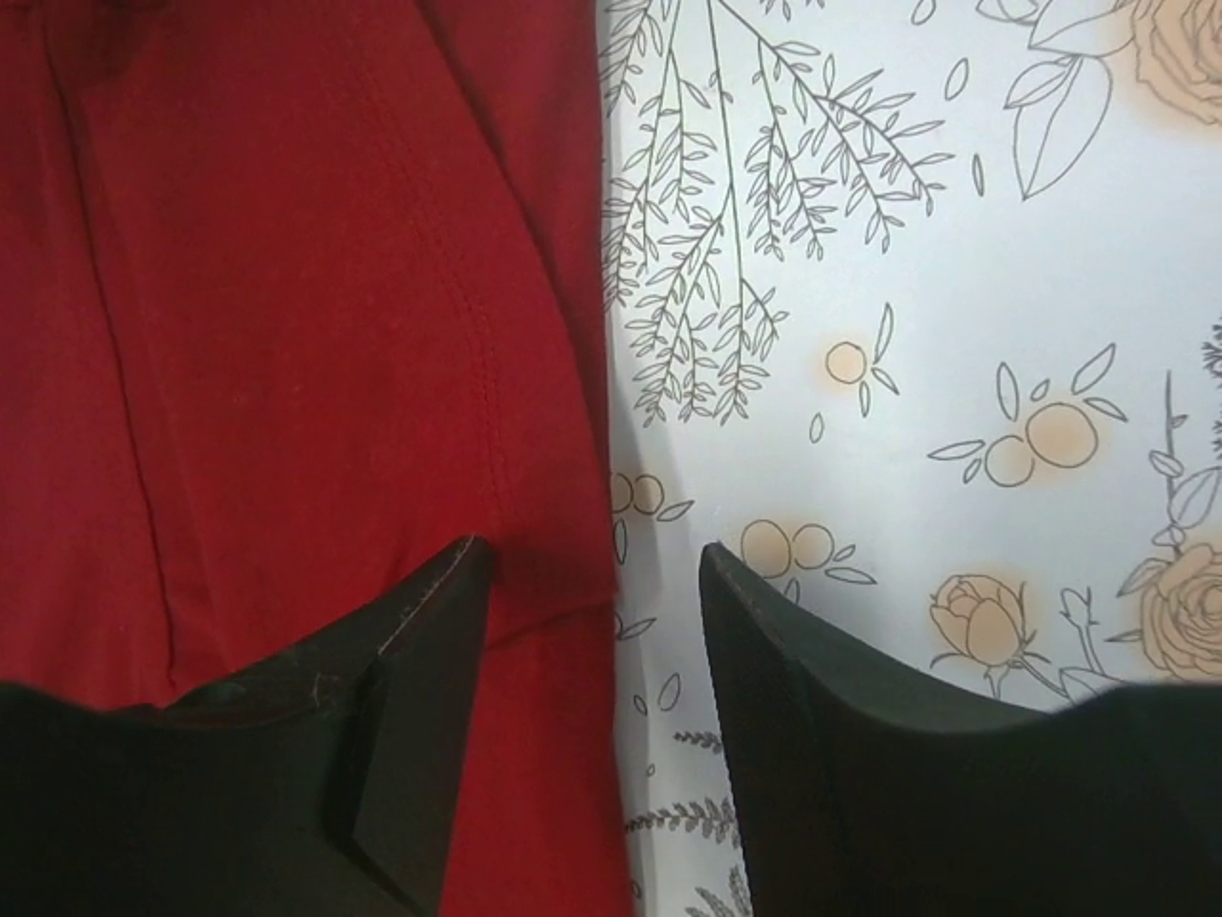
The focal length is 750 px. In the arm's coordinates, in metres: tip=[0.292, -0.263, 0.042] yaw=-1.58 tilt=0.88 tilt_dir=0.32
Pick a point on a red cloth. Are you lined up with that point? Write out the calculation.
Red cloth: at (298, 268)
Going straight down, the gripper lands at: (600, 551)
Gap right in the picture ≈ -0.082 m
Gap up in the picture ≈ 0.063 m
Picture right, in the arm's axes = (cos(yaw), sin(yaw)) = (cos(-1.58), sin(-1.58)) = (-0.009, -1.000)
Picture up, in the arm's axes = (-sin(yaw), cos(yaw)) = (1.000, -0.009)
Move = gap right * picture right + gap up * picture up = -0.082 * (-0.009, -1.000) + 0.063 * (1.000, -0.009) = (0.064, 0.081) m
Goal = tip + move = (0.292, -0.263) + (0.064, 0.081) = (0.356, -0.182) m
Distance to move = sqrt(0.064^2 + 0.081^2) = 0.103 m
Lined up (within 0.02 m)? 0.103 >= 0.02, so no
